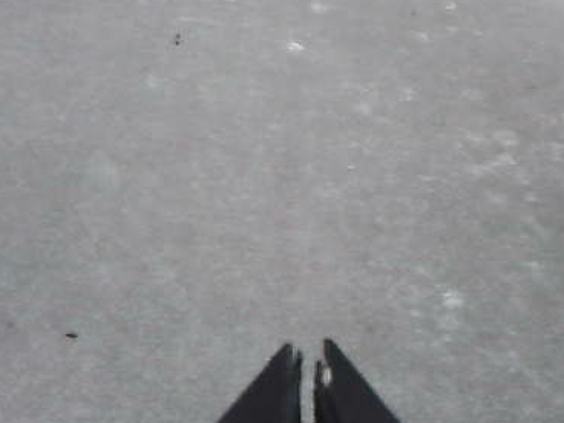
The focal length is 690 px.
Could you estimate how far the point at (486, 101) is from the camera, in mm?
441 millimetres
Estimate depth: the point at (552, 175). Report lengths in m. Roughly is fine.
0.38 metres
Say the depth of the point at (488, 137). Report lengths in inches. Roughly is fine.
16 inches
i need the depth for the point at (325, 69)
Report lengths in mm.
447 millimetres
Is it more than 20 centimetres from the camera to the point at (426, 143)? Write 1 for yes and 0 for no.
1
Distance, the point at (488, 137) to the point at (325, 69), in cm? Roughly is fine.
11 centimetres
